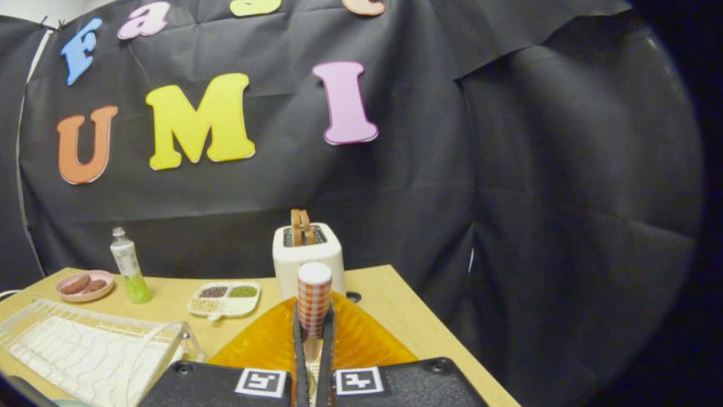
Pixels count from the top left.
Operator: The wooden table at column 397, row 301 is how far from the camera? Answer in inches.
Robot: 20.4
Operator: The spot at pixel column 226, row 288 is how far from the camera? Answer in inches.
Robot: 22.0
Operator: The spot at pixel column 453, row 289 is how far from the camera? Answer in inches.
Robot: 37.1
